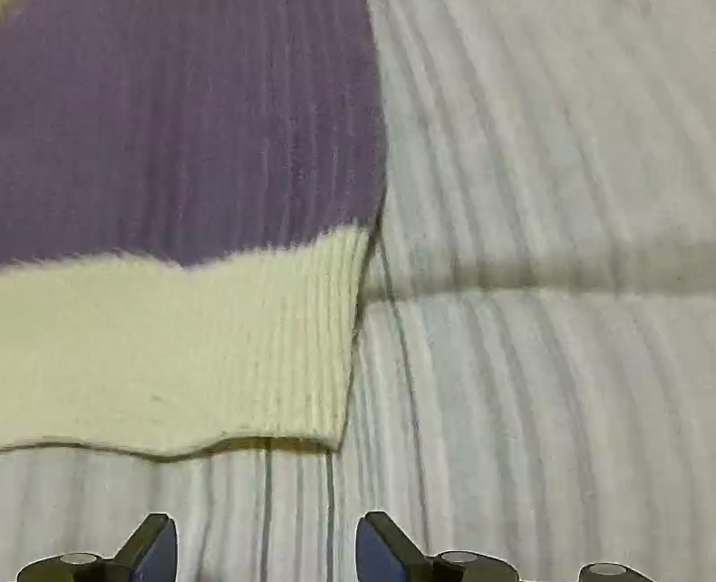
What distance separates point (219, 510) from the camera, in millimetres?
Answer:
Around 214 mm
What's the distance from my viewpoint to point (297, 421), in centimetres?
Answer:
Around 22.6 cm
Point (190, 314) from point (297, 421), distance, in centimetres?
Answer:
Around 5.9 cm
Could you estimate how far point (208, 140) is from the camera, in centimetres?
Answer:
Around 28.5 cm
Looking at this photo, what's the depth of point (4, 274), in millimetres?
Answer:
Around 256 mm
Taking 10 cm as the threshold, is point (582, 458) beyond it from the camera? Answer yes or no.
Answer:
Yes
